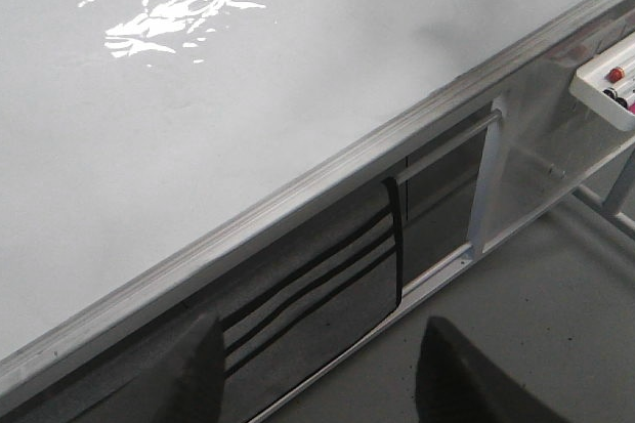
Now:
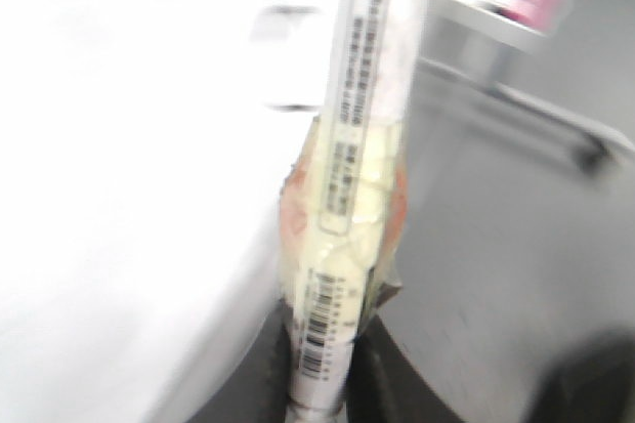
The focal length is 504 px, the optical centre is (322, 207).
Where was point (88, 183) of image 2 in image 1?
[287, 46]
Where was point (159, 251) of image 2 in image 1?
[306, 105]
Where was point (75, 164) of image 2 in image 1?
[285, 32]
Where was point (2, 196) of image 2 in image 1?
[247, 31]
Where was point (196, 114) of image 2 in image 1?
[355, 34]
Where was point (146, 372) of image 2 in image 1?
[272, 176]
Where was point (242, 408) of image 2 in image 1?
on the gripper
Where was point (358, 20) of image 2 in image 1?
out of view
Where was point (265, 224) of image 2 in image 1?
[370, 125]
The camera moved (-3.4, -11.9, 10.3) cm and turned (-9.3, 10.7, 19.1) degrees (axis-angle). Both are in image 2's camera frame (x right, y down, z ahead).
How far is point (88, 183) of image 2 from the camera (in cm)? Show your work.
Match in image 1: (287, 46)
Lens distortion: small
Without the rotation = (287, 46) rotated by (9.3, -10.7, -19.1) degrees = (114, -18)
Parallax in y = -18 - 183 = -201 px
Pixels from centre = -18 - 207 = -225 px
Depth = (focal length * move down - pixels from centre * move ahead) / parallax = (504 * (-11.9) - (-225) * 10.3) / (-201) = (-5997.6 - (-2317.5)) / (-201) = -3680.1 / (-201) = 18.3 cm
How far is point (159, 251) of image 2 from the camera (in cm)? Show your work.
Match in image 1: (306, 105)
Lens distortion: small
Without the rotation = (306, 105) rotated by (9.3, -10.7, -19.1) degrees = (159, 41)
Parallax in y = 41 - 251 = -210 px
Pixels from centre = 41 - 207 = -166 px
Depth = (focal length * move down - pixels from centre * move ahead) / parallax = (504 * (-11.9) - (-166) * 10.3) / (-210) = (-5997.6 - (-1709.8)) / (-210) = -4287.8 / (-210) = 20.4 cm
